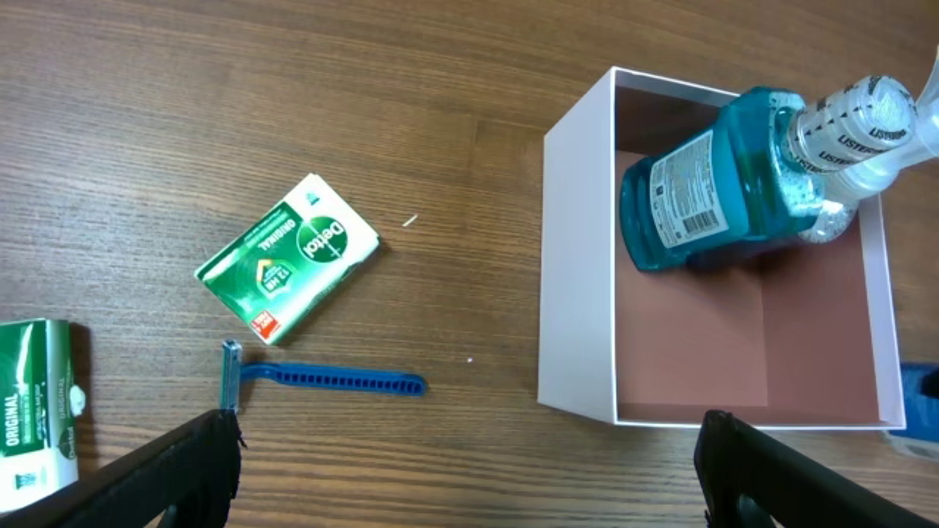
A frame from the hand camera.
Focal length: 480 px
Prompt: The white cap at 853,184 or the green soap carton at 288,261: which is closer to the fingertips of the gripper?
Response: the green soap carton

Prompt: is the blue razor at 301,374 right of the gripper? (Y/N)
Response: N

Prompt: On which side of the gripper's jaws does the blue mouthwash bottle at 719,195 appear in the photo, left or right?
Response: right

